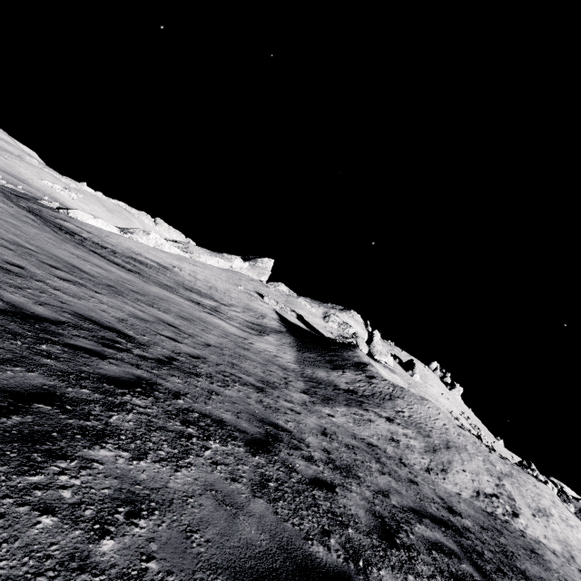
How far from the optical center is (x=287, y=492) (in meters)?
3.54

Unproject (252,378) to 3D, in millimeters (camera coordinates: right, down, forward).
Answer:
(-1252, 2912, 9656)

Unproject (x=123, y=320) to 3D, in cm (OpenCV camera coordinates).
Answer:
(-428, 76, 746)

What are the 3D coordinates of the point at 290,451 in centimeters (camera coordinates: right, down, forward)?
(1, 287, 518)

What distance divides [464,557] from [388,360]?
29208 mm

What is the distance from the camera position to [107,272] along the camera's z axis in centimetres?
1260

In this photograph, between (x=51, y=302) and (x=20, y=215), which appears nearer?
(x=51, y=302)

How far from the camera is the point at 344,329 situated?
159 feet

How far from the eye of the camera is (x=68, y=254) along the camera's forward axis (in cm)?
1133

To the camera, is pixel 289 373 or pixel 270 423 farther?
pixel 289 373

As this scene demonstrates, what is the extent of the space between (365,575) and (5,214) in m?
15.3

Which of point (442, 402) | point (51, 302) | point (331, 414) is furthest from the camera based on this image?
point (442, 402)

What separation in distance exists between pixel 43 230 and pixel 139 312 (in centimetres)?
776

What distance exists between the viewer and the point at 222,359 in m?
9.73

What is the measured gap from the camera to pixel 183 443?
324cm

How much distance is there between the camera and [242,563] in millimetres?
2057

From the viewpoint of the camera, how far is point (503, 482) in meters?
14.1

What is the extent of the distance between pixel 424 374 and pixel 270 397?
6099 centimetres

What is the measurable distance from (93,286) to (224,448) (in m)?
7.80

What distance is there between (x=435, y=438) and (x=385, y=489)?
1066 centimetres

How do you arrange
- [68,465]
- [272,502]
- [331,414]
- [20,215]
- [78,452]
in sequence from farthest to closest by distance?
[20,215] > [331,414] > [272,502] > [78,452] > [68,465]

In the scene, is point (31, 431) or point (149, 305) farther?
point (149, 305)

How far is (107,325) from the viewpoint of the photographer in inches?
248
